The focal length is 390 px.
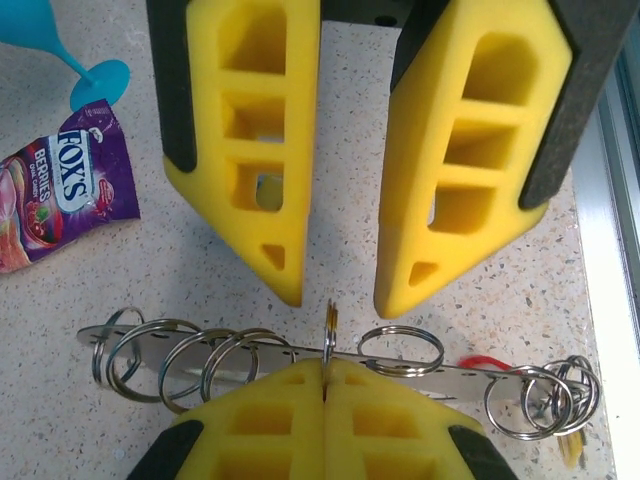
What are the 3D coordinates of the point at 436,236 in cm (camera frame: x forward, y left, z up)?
(7.1, -2.1, 0.1)

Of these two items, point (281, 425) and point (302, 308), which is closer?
point (281, 425)

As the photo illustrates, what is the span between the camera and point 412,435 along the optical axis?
6.5 centimetres

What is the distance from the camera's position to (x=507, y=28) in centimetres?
5.7

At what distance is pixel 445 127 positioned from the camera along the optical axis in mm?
63

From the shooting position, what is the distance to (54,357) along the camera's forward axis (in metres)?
0.30

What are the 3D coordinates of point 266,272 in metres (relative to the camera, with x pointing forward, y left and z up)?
(0.077, 0.010, -0.006)

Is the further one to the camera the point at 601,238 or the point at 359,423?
the point at 601,238

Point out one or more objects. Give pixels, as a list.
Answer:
- keyring (405, 351)

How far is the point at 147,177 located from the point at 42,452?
220mm

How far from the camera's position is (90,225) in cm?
31.6

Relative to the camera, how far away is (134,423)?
259 mm

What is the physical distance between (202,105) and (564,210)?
0.767ft

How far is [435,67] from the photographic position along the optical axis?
6.4cm

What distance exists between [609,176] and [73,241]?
0.41 m

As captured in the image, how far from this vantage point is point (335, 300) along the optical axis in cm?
25.1

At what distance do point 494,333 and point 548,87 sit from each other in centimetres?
18.4

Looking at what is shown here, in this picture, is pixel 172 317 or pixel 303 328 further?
pixel 172 317
